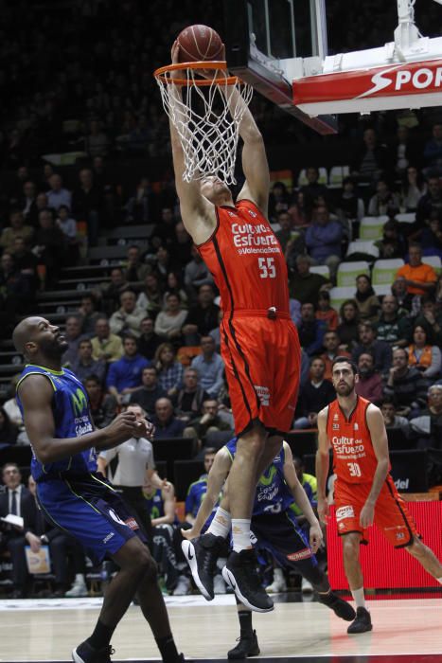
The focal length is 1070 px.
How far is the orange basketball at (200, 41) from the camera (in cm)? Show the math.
Edges: (177, 44), (223, 44)
Real span ≈ 25.7 cm
Span in the image = 223 - 177 = 46 px
Depth = focal length × real span / span in the image = 1070 × 25.7 / 46 = 597.8 cm
